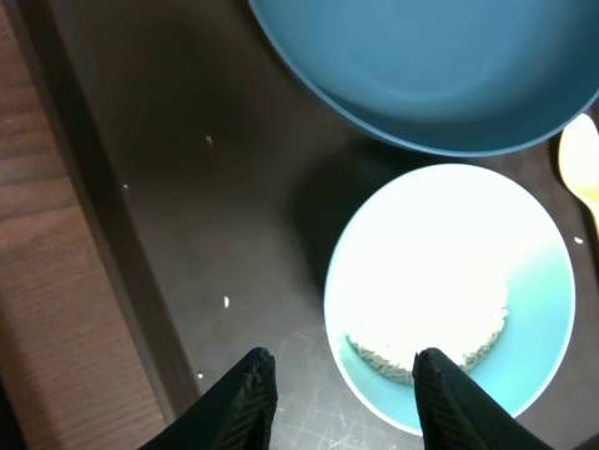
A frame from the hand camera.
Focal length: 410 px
Does the pale blue bowl at (502,213) appear somewhere other than left of the photo's centre? yes
Would panning the wrist camera slightly right bring the pale blue bowl at (502,213) nearer the image centre? yes
